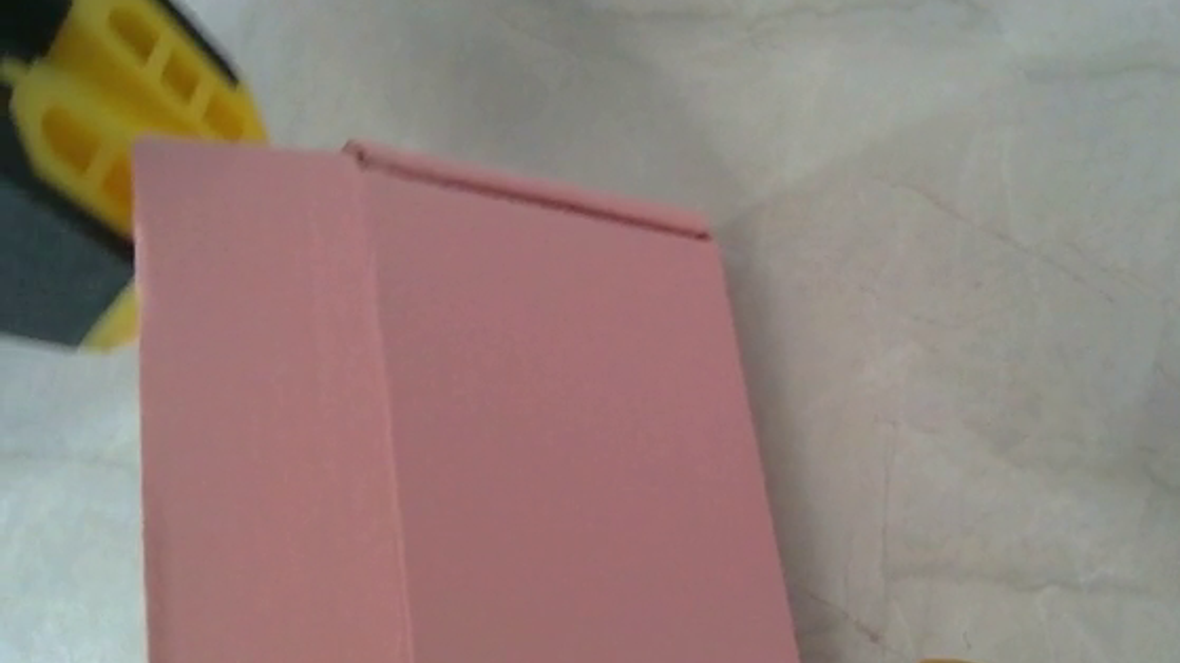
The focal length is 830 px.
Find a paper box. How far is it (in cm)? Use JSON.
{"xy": [448, 427], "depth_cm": 16.4}
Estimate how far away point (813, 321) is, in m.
0.24
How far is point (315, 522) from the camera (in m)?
0.15
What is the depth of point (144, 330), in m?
0.14
